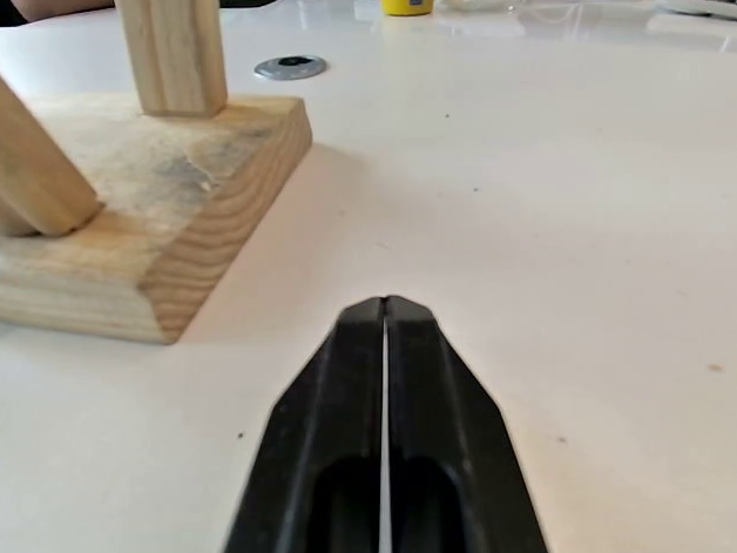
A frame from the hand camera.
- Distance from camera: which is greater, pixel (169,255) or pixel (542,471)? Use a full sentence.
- Depth comparison of pixel (169,255) and pixel (542,471): the farther is pixel (169,255).
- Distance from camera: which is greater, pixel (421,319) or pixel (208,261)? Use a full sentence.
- Depth comparison of pixel (421,319) and pixel (208,261): the farther is pixel (208,261).
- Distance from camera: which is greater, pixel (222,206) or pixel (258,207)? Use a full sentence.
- Depth comparison of pixel (222,206) and pixel (258,207): the farther is pixel (258,207).
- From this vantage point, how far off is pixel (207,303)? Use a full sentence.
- The distance between the camera and pixel (207,303) comes out to 11.9 centimeters.
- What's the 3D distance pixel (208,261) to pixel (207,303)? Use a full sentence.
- The 3D distance between pixel (208,261) and pixel (207,303) comes to 1.4 centimeters.
